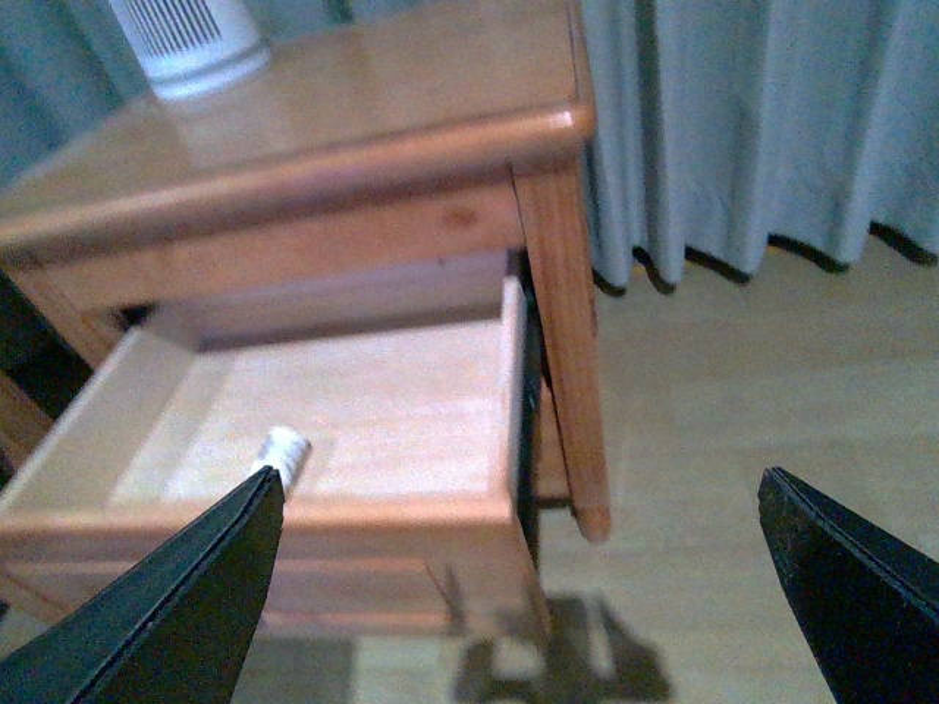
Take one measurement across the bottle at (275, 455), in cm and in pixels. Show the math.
Real size ≈ 3.6 cm
Opposite edges: (259, 447), (303, 469)
Size in the image = √((303 - 259)² + (469 - 447)²) = 49 px
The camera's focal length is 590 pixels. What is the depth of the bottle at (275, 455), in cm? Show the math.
Distance = focal length × real size / size in the image = 590 × 3.6 / 49 = 43.3 cm
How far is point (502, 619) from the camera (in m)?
0.347
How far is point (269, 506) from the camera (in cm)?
9.5
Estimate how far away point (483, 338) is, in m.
0.515
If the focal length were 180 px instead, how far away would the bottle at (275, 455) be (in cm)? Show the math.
Distance = focal length × real size / size in the image = 180 × 3.6 / 49 = 13.2 cm
